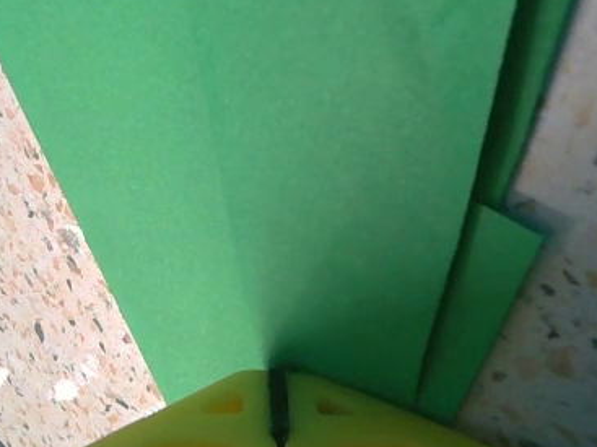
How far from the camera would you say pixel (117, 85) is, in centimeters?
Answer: 9.1
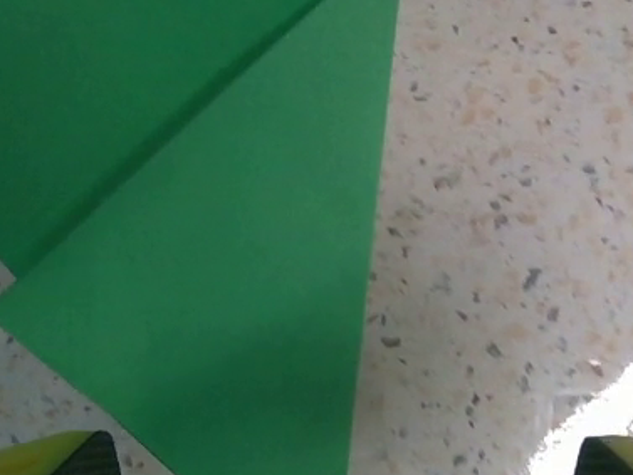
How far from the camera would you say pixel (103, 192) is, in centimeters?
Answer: 14.7
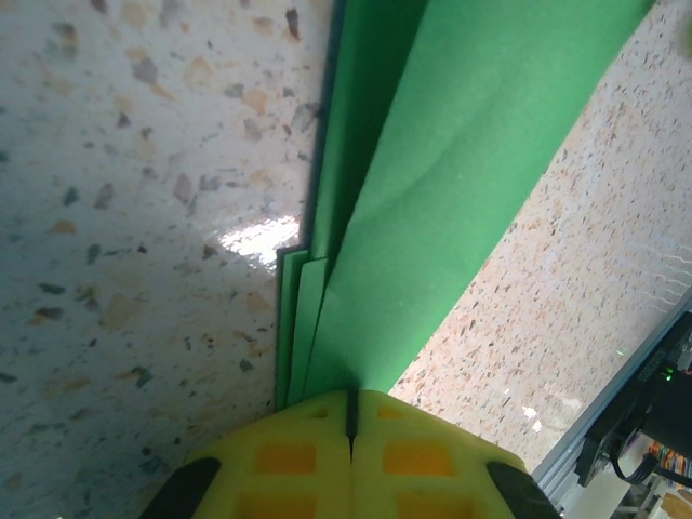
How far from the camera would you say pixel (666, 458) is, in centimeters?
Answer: 35.3
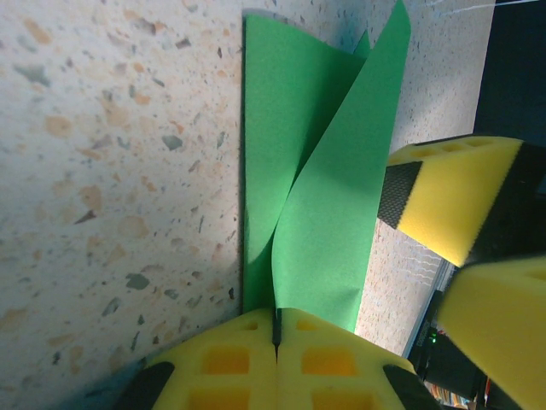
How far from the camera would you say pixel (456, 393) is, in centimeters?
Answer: 38.3
